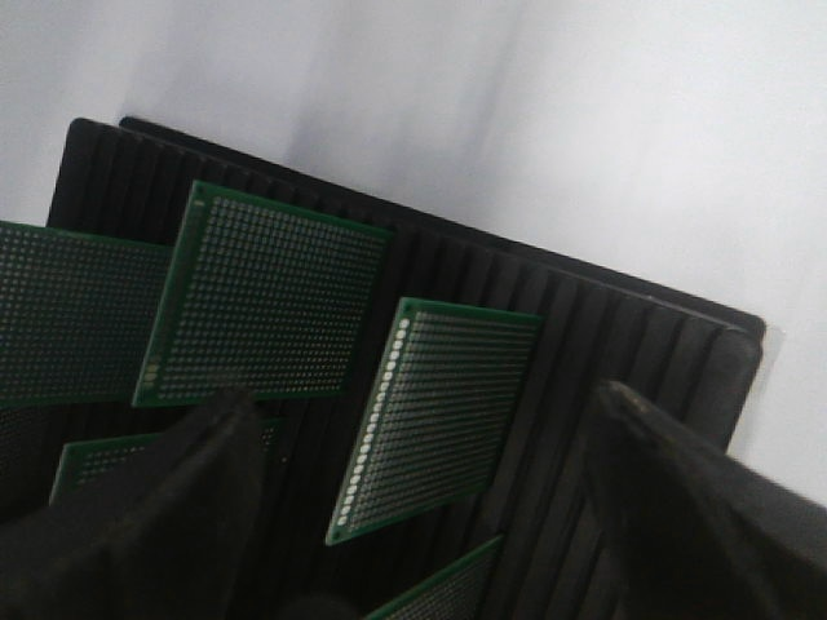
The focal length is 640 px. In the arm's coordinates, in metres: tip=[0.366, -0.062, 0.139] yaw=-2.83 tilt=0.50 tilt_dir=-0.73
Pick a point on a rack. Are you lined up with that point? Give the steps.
Rack: pixel (619, 337)
Where the gripper would land: (467, 417)
Offset right in the picture ≈ 0.042 m
Offset up in the picture ≈ 0.023 m
Picture right, in the arm's axes = (cos(yaw), sin(yaw)) = (cos(-2.83), sin(-2.83)) = (-0.952, -0.307)
Picture up, in the arm's axes = (-sin(yaw), cos(yaw)) = (0.307, -0.952)
Move = offset right · picture right + offset up · picture up = 0.042 · (-0.952, -0.307) + 0.023 · (0.307, -0.952) = (-0.033, -0.035) m
Goal = tip + move = (0.366, -0.062) + (-0.033, -0.035) = (0.333, -0.097) m
Distance to move = √((-0.033)² + (-0.035)²) = 0.048 m
Lined up (within 0.02 m)? 0.048 ≥ 0.02, so no
